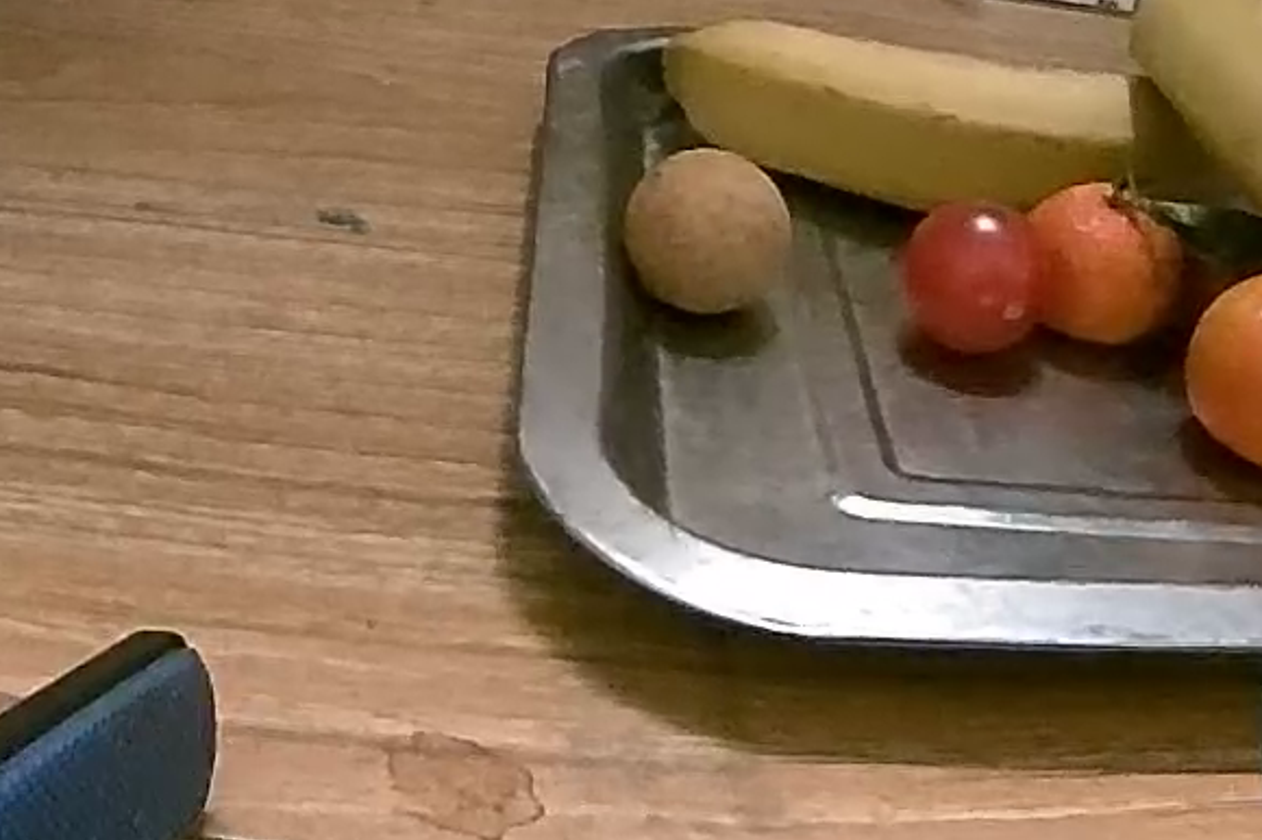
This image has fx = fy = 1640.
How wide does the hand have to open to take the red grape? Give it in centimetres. about 2 cm
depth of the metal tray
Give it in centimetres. about 23 cm
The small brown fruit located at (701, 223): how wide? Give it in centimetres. about 3 cm
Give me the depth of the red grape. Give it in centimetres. about 26 cm
